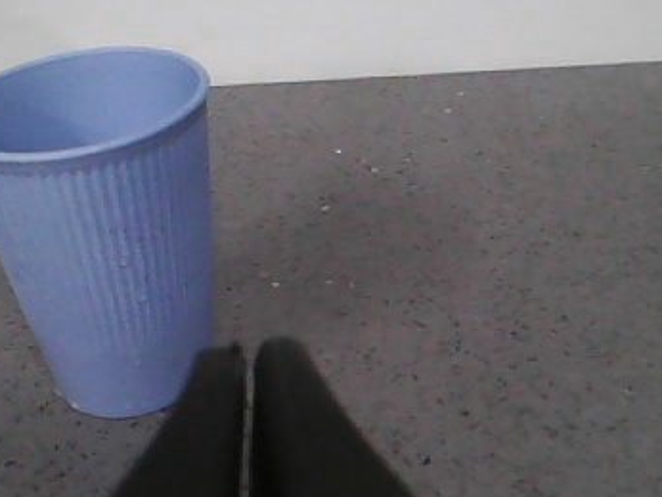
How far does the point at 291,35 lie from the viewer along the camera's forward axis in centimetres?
53.6

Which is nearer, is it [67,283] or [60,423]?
[67,283]

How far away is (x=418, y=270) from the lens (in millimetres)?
378

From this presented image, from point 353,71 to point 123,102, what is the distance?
9.81 inches

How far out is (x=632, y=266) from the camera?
0.370m

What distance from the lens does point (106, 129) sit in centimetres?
32.4

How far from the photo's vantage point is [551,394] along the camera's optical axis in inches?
12.41

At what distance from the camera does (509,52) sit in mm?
533

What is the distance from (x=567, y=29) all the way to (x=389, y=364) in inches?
10.74

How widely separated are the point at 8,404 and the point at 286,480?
27.0cm

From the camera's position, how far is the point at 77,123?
322 millimetres

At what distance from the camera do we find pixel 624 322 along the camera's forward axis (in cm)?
34.3

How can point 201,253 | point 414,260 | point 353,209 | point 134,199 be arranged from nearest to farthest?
point 134,199, point 201,253, point 414,260, point 353,209

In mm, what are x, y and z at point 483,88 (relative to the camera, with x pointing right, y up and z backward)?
(83, 88, -517)

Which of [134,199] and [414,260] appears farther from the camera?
[414,260]

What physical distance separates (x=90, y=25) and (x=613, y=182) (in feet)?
1.011

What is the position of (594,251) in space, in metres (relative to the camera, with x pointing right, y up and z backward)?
(0.103, 0.000, -0.381)

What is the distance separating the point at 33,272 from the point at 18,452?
6.8 centimetres

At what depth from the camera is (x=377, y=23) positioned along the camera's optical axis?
0.529m

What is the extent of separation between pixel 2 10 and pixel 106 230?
1.090ft

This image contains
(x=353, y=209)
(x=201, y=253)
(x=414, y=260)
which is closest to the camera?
(x=201, y=253)

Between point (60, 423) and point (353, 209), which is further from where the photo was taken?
point (353, 209)

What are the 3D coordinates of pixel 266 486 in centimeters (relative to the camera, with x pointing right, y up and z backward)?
(-0.6, -2.3, -9.6)
